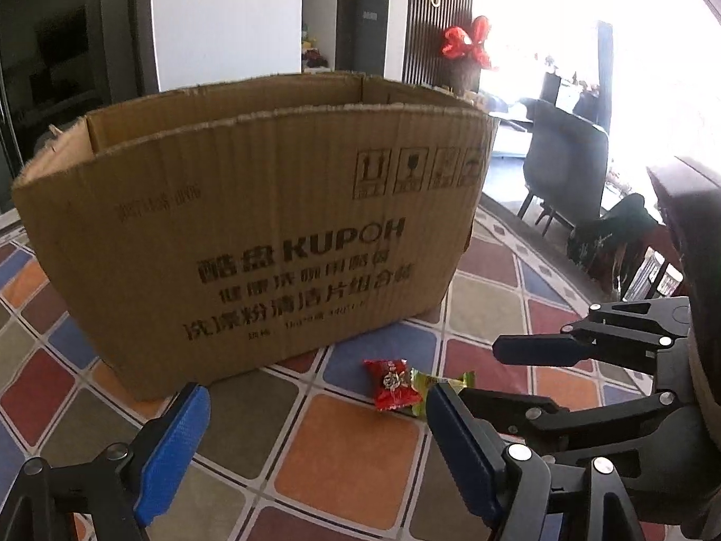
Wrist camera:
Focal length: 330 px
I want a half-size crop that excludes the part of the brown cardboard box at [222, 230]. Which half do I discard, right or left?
left
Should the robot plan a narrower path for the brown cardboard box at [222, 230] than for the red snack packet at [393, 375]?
no
